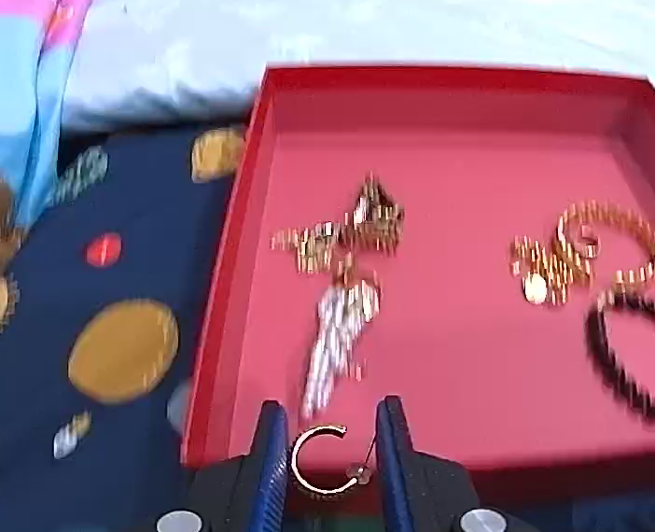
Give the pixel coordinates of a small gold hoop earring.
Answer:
(320, 461)

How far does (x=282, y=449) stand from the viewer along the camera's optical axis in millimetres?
108

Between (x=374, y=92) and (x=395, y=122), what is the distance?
24 mm

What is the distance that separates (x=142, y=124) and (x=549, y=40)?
29.3 centimetres

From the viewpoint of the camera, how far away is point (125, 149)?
0.354m

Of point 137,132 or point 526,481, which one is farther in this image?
point 137,132

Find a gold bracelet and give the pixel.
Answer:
(595, 249)

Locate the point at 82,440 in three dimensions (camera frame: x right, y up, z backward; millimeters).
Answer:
(-102, -72, -216)

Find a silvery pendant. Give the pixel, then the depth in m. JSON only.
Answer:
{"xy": [339, 347], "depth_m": 0.230}

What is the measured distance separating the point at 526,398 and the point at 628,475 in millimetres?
61

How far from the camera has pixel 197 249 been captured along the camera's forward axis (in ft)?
0.952

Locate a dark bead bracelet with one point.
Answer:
[647, 357]

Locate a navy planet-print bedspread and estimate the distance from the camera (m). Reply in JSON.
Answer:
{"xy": [31, 408], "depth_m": 0.227}

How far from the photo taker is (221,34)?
382 millimetres

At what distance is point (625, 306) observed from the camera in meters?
0.248

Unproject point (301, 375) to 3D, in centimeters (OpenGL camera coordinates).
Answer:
(-1.1, -4.5, -23.3)

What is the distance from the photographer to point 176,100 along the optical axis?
0.342 m

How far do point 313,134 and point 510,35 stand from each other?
0.170 metres

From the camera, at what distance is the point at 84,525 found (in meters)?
0.190

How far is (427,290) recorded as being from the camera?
264 millimetres

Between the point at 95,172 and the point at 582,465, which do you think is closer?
the point at 582,465

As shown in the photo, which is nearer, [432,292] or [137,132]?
[432,292]

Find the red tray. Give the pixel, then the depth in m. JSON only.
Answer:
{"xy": [516, 473], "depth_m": 0.159}
